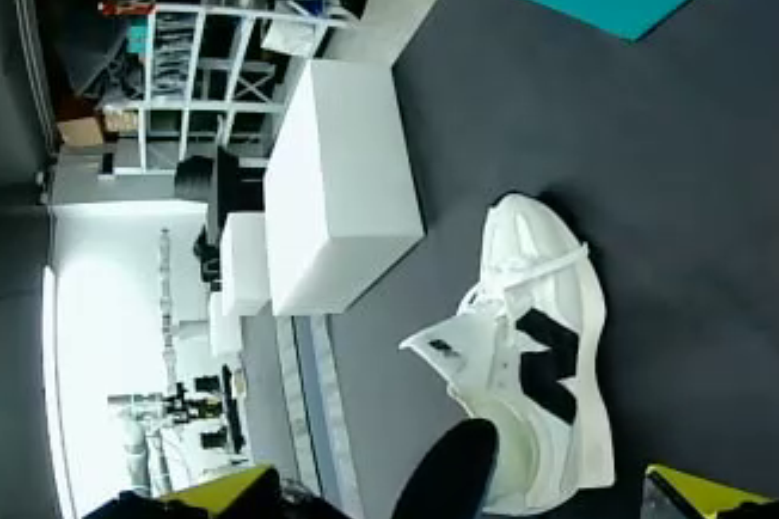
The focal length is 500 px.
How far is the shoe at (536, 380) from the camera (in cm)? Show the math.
True span ~ 21.0 cm
Edge pixels: (481, 271), (591, 486)
Apparent span = sqrt((591 - 481)**2 + (486 - 271)**2) = 242 px
Distance from the camera = focal length * true span / apparent span = 500 * 21.0 / 242 = 43.4 cm
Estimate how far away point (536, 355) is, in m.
0.407
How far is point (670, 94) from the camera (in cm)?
34.8
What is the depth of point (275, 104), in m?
3.998
